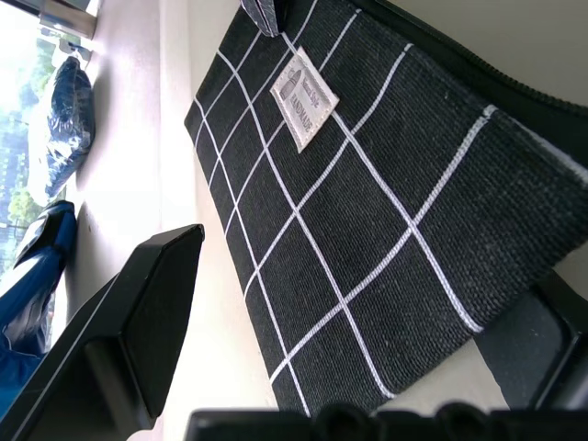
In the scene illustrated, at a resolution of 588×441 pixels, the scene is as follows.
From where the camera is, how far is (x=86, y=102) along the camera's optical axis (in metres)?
0.419

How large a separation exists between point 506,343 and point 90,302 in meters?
0.084

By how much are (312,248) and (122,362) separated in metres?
0.077

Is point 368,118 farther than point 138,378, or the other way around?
point 368,118

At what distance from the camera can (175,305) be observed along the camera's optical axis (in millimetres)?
79

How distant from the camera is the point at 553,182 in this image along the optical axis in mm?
68

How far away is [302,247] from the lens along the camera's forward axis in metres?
0.131

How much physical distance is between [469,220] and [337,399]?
0.068m

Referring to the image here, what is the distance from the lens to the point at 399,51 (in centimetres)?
10.6

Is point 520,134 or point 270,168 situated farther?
point 270,168

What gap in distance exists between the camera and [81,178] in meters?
0.415

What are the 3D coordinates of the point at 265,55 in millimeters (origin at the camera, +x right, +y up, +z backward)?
(-13, 80, -170)

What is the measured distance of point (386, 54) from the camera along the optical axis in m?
0.110

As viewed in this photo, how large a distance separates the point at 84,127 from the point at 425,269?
1.350 ft

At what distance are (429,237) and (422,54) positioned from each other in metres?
0.052

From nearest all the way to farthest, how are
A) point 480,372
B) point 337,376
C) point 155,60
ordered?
point 480,372 → point 337,376 → point 155,60

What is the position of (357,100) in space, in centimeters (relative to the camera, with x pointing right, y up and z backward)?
(2.1, 4.0, -11.8)

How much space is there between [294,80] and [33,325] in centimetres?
33.1

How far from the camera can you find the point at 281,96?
155 mm

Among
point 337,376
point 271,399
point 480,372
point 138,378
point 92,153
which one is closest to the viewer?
point 138,378

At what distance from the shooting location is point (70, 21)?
511 mm

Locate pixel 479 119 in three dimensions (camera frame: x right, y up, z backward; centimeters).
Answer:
(4.3, 2.4, -8.3)

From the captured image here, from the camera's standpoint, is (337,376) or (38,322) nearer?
(337,376)
